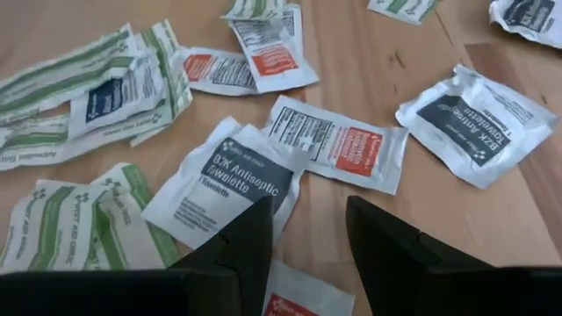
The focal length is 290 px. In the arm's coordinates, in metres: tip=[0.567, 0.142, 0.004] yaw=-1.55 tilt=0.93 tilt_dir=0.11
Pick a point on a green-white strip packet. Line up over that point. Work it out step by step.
Green-white strip packet: pixel (63, 77)
Where the gripper would land: (314, 209)
Error right in the image ≈ -0.132 m
Error up in the image ≈ 0.075 m
Image right, in the arm's axes = (cos(yaw), sin(yaw)) = (cos(-1.55), sin(-1.55)) = (0.021, -1.000)
Image up, in the arm's axes = (-sin(yaw), cos(yaw)) = (1.000, 0.021)
Move = error right × image right + error up × image up = -0.132 × (0.021, -1.000) + 0.075 × (1.000, 0.021) = (0.072, 0.134) m
Goal = tip + move = (0.567, 0.142) + (0.072, 0.134) = (0.639, 0.276) m
Length of the move = √(0.072² + 0.134²) = 0.152 m
Lined up to begin with (within 0.02 m)? 0.152 ≥ 0.02, so no
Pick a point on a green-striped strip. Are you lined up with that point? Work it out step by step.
Green-striped strip: pixel (51, 211)
Where the gripper would land: (314, 209)
Error right in the image ≈ -0.108 m
Error up in the image ≈ 0.000 m
Image right, in the arm's axes = (cos(yaw), sin(yaw)) = (cos(-1.55), sin(-1.55)) = (0.021, -1.000)
Image up, in the arm's axes = (-sin(yaw), cos(yaw)) = (1.000, 0.021)
Move = error right × image right + error up × image up = -0.108 × (0.021, -1.000) + 0.000 × (1.000, 0.021) = (-0.002, 0.108) m
Goal = tip + move = (0.567, 0.142) + (-0.002, 0.108) = (0.565, 0.250) m
Length of the move = √((-0.002)² + 0.108²) = 0.108 m
Lined up (within 0.02 m)? 0.108 ≥ 0.02, so no
